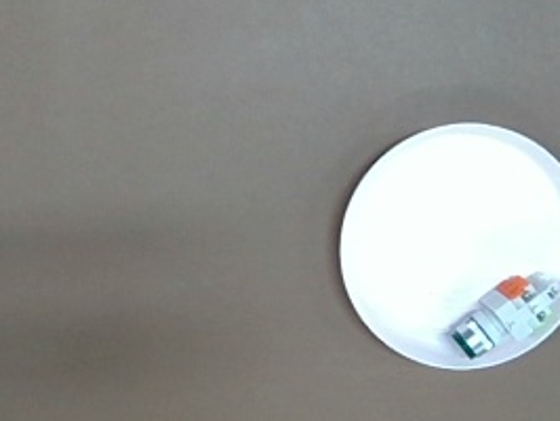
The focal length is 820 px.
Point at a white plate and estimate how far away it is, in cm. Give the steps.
Position in the image: (466, 209)
Endpoints: (376, 334), (552, 159)
Span in pixels = sqrt((552 - 376)**2 + (334 - 159)**2) = 248 px
Actual span ~ 18.4 cm
Distance from the camera = focal length * actual span / span in pixels = 820 * 18.4 / 248 = 60.8 cm
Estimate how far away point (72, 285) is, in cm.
63.0
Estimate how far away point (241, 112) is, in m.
0.613
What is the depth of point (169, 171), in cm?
61.9
